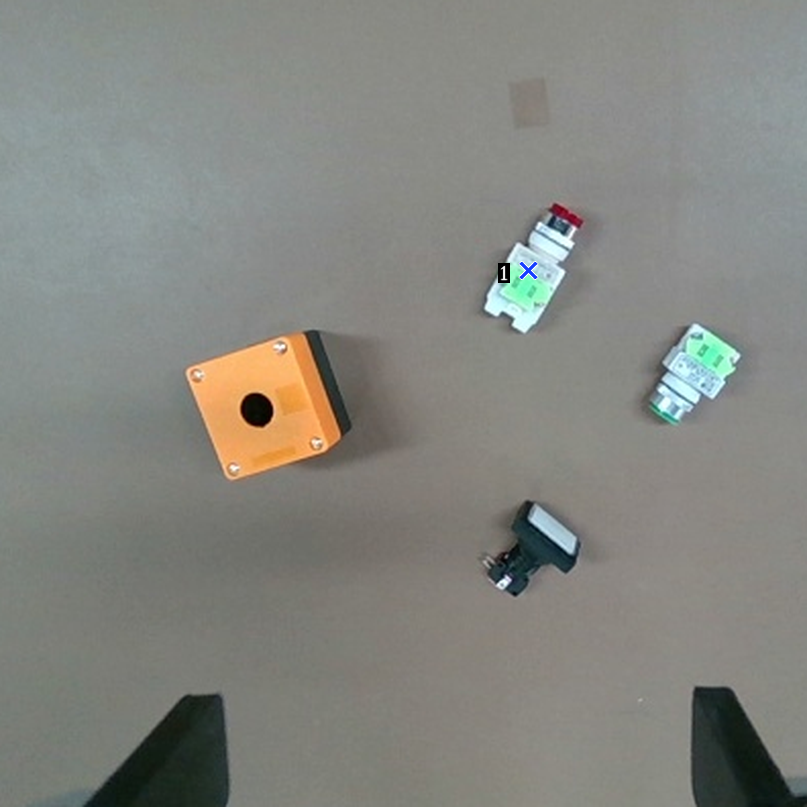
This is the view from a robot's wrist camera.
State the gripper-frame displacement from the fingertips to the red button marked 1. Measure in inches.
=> About 0.8 in to the right, 4.8 in up and 14.1 in forward.
